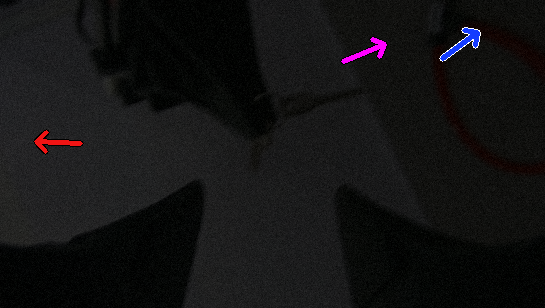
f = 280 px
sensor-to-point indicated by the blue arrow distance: 12.6 inches
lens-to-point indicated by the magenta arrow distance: 20.8 inches
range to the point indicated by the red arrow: 29.4 inches
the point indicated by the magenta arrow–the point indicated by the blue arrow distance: 8.6 inches
